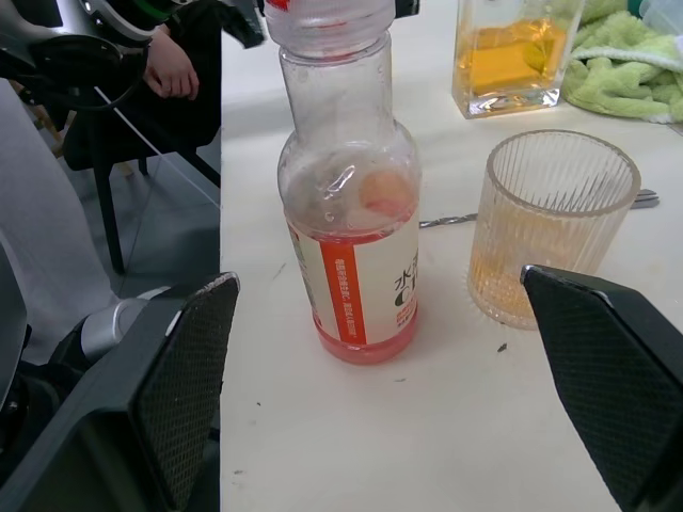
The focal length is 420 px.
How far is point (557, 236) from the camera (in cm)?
19.3
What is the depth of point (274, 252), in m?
0.304
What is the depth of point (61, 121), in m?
1.215
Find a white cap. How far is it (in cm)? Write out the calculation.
Pixel: (310, 27)
Edge pixels: (269, 28), (387, 28)
Apparent size = 387 − 269 = 118 px
Physical size ≈ 3.7 cm
Distance from the camera = focal length × physical size / apparent size = 420 × 3.7 / 118 = 13.2 cm
